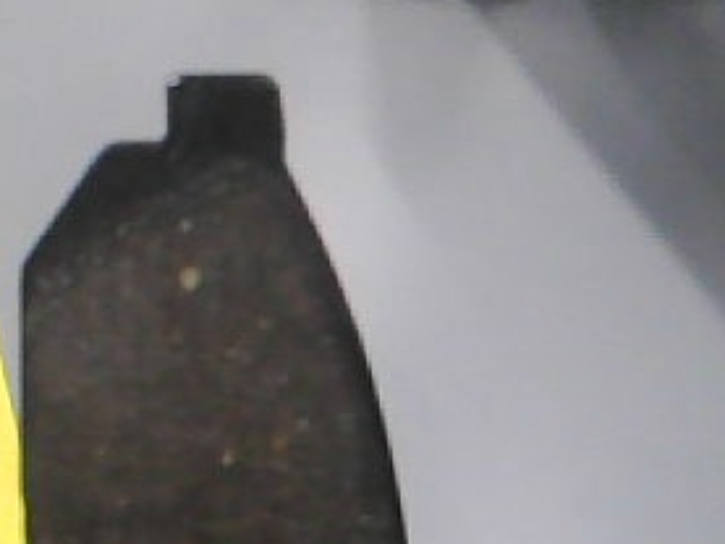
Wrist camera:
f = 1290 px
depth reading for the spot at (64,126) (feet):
6
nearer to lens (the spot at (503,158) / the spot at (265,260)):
spot at (265,260)
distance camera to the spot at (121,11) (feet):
7
